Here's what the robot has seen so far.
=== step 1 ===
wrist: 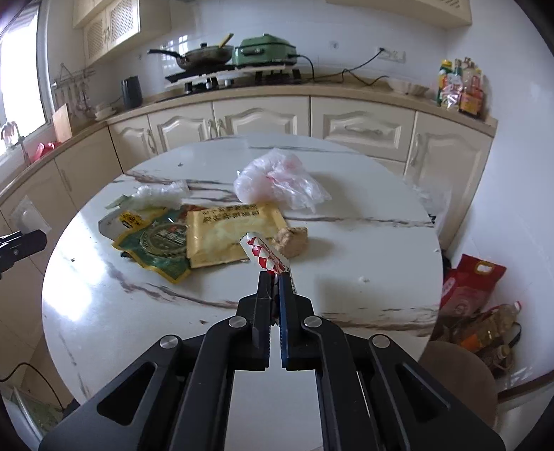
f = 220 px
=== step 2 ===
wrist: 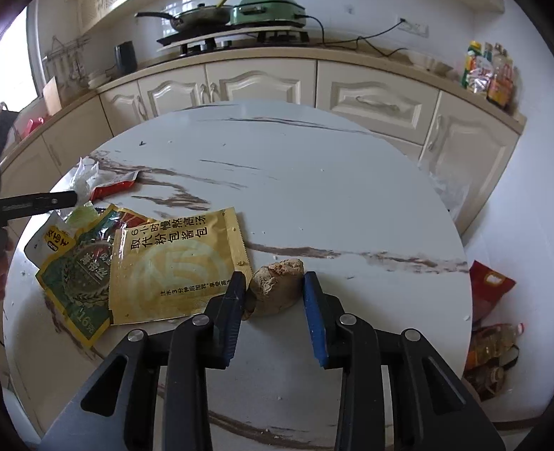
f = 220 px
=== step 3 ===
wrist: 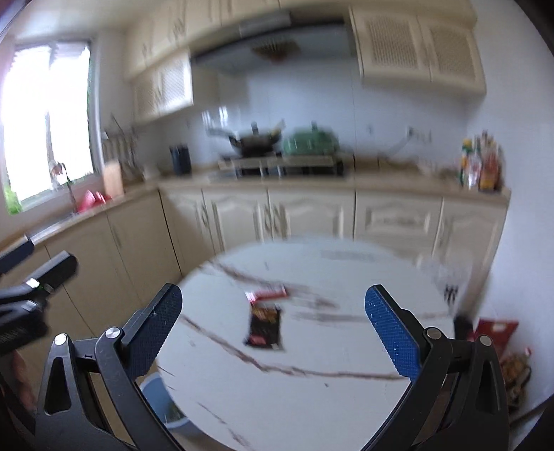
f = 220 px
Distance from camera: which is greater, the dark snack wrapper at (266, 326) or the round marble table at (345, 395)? dark snack wrapper
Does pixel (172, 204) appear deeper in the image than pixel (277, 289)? yes
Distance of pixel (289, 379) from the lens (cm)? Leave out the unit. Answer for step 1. 11.6
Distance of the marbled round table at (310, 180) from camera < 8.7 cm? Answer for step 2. no
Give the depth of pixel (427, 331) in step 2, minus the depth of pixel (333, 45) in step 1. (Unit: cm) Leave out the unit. -80.2
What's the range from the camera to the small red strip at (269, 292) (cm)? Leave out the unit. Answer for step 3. 41.9
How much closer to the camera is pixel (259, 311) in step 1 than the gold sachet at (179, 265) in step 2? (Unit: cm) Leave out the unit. 4.3
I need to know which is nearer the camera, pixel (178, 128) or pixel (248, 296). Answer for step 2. pixel (248, 296)
